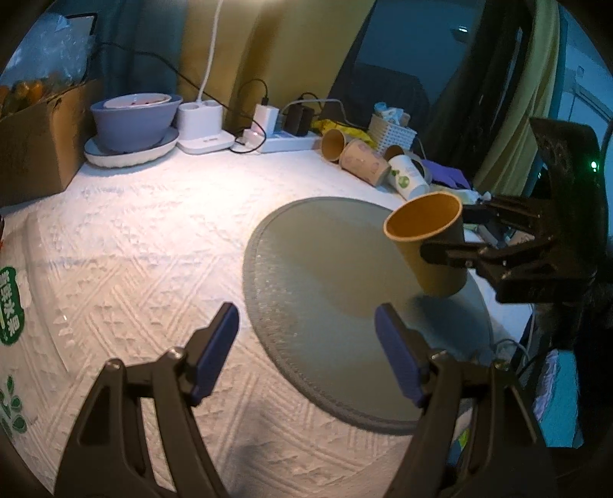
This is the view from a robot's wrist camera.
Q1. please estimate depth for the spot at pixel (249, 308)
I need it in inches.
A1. 6.7 in

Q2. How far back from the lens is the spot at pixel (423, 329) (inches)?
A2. 7.7 in

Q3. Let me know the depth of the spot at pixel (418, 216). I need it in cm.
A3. 22.2 cm

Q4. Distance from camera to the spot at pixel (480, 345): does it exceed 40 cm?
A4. no

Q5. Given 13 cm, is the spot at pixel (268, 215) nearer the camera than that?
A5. no

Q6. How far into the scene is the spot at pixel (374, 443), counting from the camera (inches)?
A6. 4.5 in

